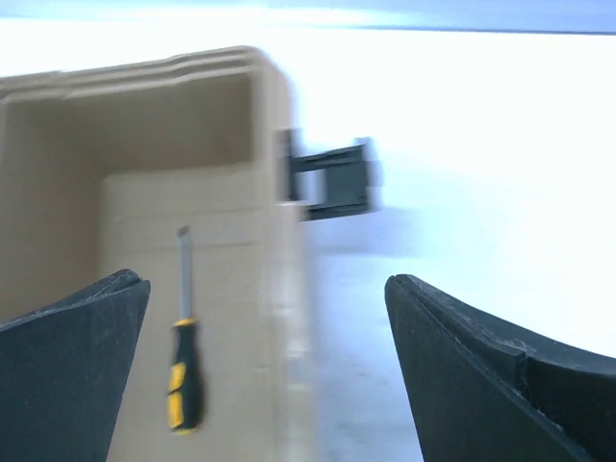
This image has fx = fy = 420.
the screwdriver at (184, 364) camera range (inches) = 15.4
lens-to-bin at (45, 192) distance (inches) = 13.8
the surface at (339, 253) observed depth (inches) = 17.0
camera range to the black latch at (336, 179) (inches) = 12.2
